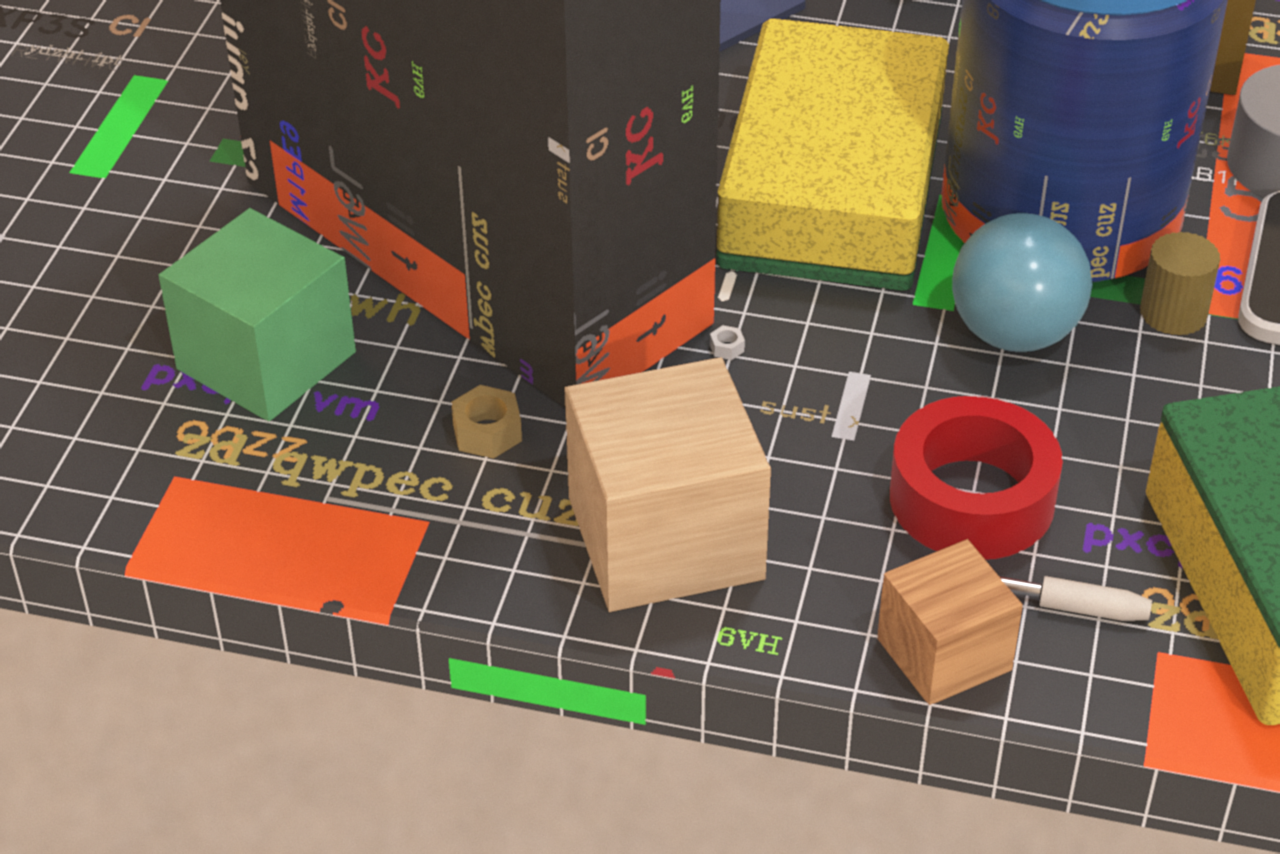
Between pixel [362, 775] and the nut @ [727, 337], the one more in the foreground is the nut @ [727, 337].
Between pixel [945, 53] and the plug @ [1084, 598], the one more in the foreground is the plug @ [1084, 598].
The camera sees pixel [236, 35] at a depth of 76.7 cm.
